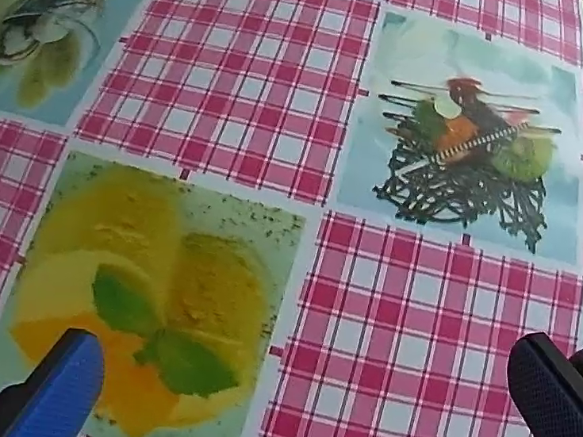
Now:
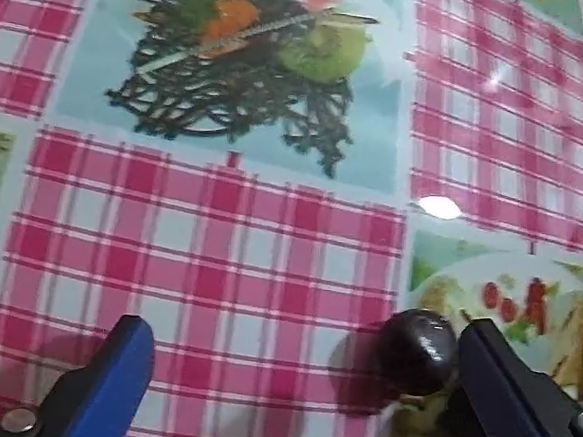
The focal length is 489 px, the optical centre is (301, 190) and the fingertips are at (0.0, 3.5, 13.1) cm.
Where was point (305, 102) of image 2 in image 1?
[514, 197]
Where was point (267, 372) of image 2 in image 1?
[486, 393]
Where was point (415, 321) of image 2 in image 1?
out of view
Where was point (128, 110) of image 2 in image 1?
[391, 202]
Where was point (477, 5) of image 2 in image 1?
out of view
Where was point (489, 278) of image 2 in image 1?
out of view
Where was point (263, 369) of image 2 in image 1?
[483, 390]
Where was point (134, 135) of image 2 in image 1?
[396, 220]
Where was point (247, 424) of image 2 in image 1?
[467, 431]
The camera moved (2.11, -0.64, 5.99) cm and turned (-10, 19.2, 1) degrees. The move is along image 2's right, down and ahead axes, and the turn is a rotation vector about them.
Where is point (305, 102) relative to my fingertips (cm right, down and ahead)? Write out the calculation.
In image 1: (514, 197)
Lens distortion: too large to triangulate
Depth by eye ~ 15.9 cm
Right of the camera = (x - centre x) * depth / focal length = (305 - 301) * 15.9 / 489 = 0.1 cm
Down from the camera = (y - centre y) * depth / focal length = (102 - 190) * 15.9 / 489 = -2.9 cm
From the fingertips = (right, down, depth) - fingertips = (0.1, -2.9, 15.9) - (0.0, 3.5, 13.1) = (0.1, -6.4, 2.8) cm
Between the fingers? no
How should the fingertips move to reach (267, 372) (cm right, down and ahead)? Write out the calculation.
In image 1: (486, 393)
Lens distortion: too large to triangulate
Depth by eye ~ 13.3 cm
Right of the camera ~ -1.0 cm
Down from the camera ~ 5.2 cm
From the fingertips = (right, down, depth) - fingertips = (-1.0, 5.2, 13.3) - (0.0, 3.5, 13.1) = (-1.0, 1.7, 0.2) cm
Between the fingers? maybe
